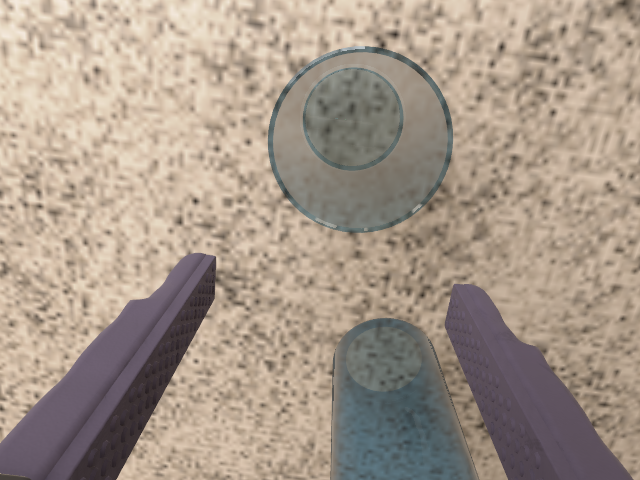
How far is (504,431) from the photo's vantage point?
110 millimetres

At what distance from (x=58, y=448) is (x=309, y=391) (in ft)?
0.901

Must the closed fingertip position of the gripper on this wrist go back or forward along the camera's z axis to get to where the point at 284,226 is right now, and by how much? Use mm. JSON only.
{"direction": "forward", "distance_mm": 133}

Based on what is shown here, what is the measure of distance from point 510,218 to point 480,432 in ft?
0.530

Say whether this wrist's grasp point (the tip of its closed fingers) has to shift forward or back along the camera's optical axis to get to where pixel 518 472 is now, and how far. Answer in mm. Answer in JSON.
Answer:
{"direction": "back", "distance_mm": 68}

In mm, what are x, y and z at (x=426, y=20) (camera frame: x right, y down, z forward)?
(57, -118, 258)

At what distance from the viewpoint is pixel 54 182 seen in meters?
0.296

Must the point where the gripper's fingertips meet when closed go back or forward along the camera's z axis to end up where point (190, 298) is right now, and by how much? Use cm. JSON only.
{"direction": "back", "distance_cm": 3.2}

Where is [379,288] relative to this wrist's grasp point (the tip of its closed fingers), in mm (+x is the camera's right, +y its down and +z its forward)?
(34, 14, 145)

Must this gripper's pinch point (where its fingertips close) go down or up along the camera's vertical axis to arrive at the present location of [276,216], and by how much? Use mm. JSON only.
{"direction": "up", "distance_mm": 32}

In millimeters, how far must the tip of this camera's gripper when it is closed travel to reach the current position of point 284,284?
149

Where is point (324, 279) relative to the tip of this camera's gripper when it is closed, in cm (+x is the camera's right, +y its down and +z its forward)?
(-0.1, 0.8, 14.4)

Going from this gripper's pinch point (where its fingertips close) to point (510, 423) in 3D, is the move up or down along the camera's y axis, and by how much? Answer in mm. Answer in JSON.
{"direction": "down", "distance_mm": 23}

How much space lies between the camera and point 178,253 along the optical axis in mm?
309

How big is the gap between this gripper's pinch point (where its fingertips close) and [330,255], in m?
0.138

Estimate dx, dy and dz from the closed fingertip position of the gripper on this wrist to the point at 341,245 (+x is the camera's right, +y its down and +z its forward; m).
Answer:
(0.009, -0.014, 0.135)

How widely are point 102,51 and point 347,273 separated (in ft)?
0.632

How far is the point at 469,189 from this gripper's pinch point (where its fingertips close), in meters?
0.155

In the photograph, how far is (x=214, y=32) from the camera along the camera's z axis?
264 mm

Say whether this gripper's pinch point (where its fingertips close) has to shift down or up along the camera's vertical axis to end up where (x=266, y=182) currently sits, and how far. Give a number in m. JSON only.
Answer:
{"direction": "up", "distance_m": 0.052}
